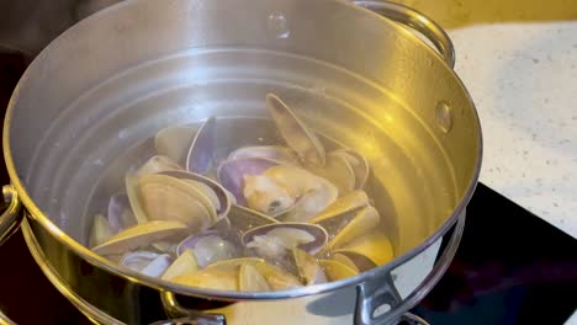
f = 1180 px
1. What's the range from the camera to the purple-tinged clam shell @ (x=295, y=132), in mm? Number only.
668
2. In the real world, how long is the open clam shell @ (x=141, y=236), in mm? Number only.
47
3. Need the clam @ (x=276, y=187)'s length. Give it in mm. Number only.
65
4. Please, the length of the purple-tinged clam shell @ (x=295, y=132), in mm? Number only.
51
